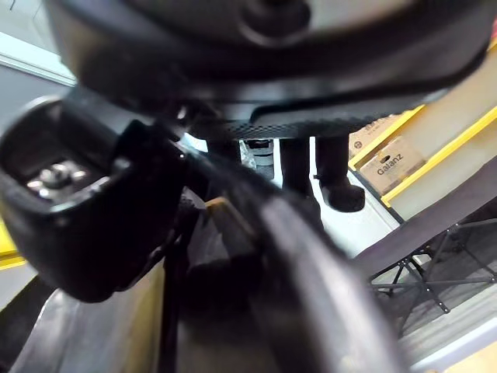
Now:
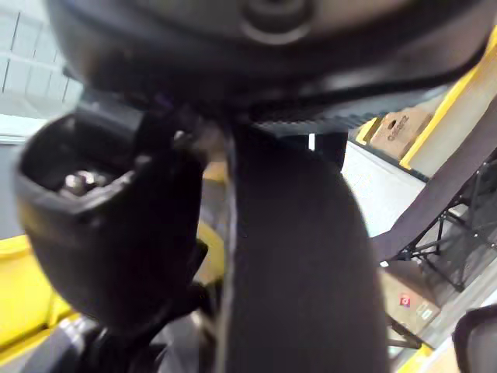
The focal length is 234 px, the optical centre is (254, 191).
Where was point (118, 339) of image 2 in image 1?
on the gripper
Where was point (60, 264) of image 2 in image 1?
on the gripper
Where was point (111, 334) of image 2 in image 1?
on the gripper
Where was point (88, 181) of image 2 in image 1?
moved
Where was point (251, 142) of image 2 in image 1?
moved
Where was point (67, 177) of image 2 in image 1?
moved
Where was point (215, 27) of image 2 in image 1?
moved
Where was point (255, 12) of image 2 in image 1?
on the gripper
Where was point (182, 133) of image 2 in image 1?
moved
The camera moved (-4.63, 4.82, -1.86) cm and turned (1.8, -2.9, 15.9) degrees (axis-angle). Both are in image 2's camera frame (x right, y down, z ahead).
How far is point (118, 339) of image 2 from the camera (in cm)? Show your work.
In image 1: it moves with the camera, so can't triangulate
Depth ≈ 7.2 cm
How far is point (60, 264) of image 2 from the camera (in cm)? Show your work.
In image 1: it moves with the camera, so can't triangulate
Depth ≈ 5.3 cm
